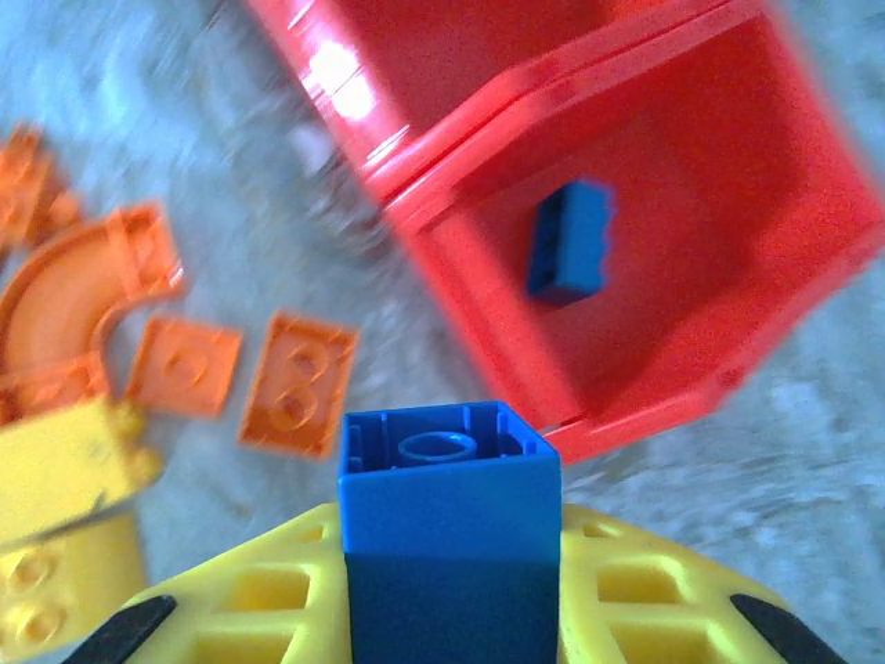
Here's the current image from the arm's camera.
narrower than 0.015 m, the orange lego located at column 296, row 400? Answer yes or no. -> No.
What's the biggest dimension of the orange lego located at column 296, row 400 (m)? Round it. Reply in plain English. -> Based on the photo, the length of the orange lego located at column 296, row 400 is estimated at 0.05 m.
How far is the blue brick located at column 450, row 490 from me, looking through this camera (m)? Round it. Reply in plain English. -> In this image, the depth of the blue brick located at column 450, row 490 is roughly 0.07 m.
